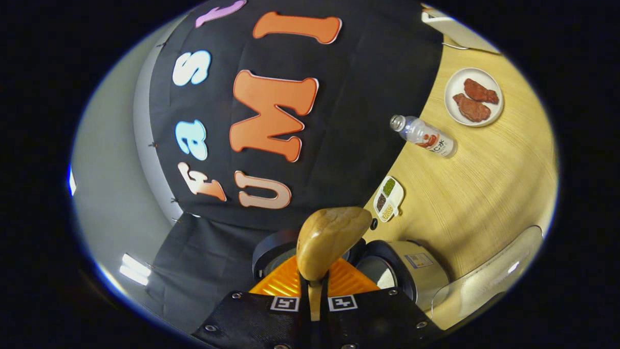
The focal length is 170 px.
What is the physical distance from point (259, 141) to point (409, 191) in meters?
0.55

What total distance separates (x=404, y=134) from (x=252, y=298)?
358 mm

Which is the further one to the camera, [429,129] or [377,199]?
[377,199]

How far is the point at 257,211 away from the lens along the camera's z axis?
86.1 centimetres

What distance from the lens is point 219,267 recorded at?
735 mm

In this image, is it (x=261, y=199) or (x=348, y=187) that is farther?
(x=261, y=199)

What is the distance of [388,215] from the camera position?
1.617 ft

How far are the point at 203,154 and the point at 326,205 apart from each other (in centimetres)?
65.5

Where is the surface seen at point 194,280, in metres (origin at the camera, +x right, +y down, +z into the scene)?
(-0.769, 0.785, 0.641)

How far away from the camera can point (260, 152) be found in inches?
24.07

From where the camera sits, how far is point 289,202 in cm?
78.0

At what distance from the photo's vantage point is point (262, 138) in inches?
22.49

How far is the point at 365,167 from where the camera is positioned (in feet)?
2.00

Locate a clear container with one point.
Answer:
[489, 277]

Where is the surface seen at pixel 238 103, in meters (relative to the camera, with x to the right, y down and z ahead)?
(-0.253, -0.287, 0.489)

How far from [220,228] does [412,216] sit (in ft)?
3.57

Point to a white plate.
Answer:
(474, 98)

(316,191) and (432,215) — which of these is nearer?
(432,215)

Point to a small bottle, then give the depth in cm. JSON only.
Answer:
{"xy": [425, 136], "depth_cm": 25.8}

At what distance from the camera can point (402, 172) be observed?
505 mm

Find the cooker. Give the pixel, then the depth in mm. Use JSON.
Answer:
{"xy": [407, 272], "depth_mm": 164}
